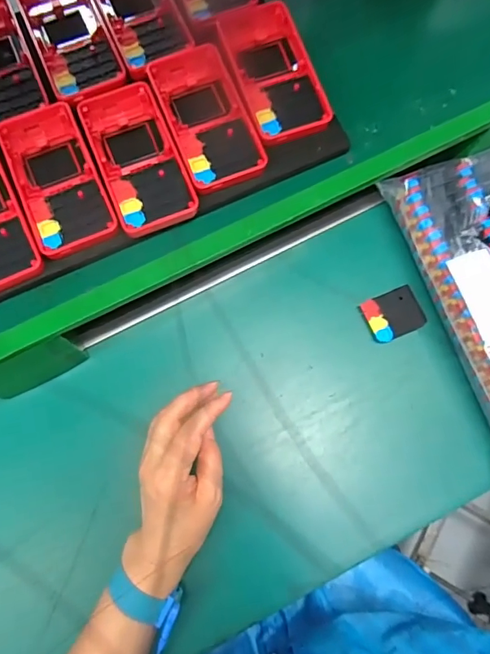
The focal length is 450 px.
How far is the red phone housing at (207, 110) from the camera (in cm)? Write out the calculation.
Edges: (178, 52), (236, 184)
Physical size ≈ 11.7 cm
Size in pixels = √((236 - 178)² + (184 - 52)²) = 144 px
Distance from the camera = focal length × physical size / size in pixels = 450 × 11.7 / 144 = 36.6 cm
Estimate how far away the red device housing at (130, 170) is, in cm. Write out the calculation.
Edges: (111, 90), (166, 228)
Physical size ≈ 11.9 cm
Size in pixels = √((166 - 111)² + (228 - 90)²) = 149 px
Distance from the camera = focal length × physical size / size in pixels = 450 × 11.9 / 149 = 35.9 cm
